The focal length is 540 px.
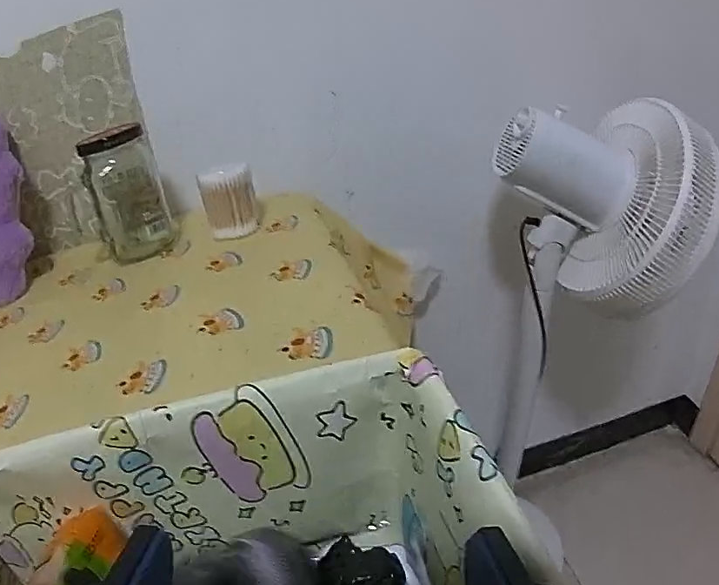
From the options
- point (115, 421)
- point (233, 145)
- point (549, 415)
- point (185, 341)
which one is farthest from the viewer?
point (549, 415)

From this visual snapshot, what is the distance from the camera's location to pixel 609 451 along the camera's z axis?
45.61 inches

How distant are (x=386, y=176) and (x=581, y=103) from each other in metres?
0.33

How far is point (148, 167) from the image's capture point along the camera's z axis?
51.3cm

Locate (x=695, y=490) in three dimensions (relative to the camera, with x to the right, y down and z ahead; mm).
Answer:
(810, 419, 1024)

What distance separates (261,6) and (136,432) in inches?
22.34

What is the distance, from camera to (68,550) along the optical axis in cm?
14.0

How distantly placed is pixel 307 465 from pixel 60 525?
0.10m

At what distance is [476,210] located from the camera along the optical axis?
2.513 ft

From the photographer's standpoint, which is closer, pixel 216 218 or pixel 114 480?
pixel 114 480

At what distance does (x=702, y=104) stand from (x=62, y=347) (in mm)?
1011

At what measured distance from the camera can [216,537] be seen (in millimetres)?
180

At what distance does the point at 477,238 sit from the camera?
78.9cm

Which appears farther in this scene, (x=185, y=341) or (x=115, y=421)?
(x=185, y=341)

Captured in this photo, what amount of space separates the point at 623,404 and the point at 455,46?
839 mm

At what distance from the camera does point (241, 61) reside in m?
0.59

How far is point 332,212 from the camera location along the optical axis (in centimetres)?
70.5

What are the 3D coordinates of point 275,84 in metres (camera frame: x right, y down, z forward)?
(-0.097, -0.257, 0.617)

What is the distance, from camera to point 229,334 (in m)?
0.39

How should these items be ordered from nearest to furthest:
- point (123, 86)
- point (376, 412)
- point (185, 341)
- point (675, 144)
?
point (376, 412), point (185, 341), point (675, 144), point (123, 86)

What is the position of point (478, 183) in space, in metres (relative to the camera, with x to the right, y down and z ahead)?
(0.170, -0.160, 0.748)

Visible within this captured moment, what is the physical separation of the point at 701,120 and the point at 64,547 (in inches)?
40.85

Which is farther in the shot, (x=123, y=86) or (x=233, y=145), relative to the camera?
(x=233, y=145)
